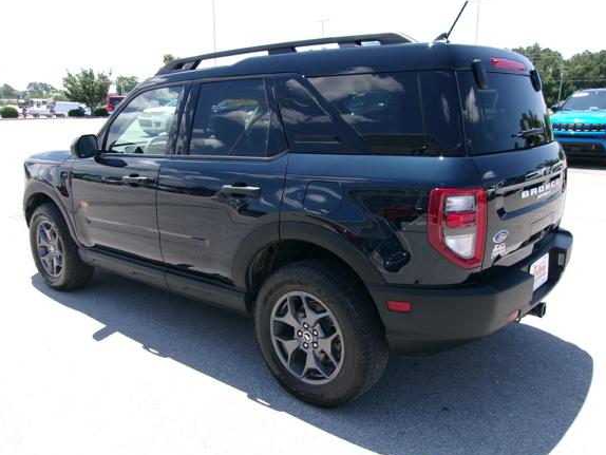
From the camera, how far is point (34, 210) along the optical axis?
4.76m

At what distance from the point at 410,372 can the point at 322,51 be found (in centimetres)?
205

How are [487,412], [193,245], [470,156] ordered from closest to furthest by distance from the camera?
1. [470,156]
2. [487,412]
3. [193,245]

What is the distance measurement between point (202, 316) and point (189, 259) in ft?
3.01

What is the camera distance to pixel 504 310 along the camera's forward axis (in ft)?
7.83

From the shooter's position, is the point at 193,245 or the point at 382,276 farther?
the point at 193,245

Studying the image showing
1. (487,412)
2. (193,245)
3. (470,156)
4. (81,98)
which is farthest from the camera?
(81,98)

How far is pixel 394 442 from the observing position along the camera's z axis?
8.23ft

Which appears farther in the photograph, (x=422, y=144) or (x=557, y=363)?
(x=557, y=363)

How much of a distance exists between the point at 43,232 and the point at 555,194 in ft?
14.1

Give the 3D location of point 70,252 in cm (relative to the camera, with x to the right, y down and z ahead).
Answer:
(-206, 22, 434)

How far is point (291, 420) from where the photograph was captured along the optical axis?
8.89 feet

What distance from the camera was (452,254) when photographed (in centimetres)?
226

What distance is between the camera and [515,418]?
2.65 metres

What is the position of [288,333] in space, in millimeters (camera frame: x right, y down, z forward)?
(-85, 631, 2923)

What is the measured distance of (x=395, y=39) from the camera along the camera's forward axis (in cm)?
268

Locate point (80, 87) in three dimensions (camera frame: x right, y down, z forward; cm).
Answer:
(-2565, -1620, 5688)

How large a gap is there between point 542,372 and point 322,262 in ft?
5.37

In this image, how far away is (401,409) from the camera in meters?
2.79

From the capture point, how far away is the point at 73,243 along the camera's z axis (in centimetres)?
434

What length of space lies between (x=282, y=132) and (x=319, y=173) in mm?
424

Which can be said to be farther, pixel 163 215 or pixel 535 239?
pixel 163 215

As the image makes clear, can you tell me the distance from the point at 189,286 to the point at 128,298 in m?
1.41
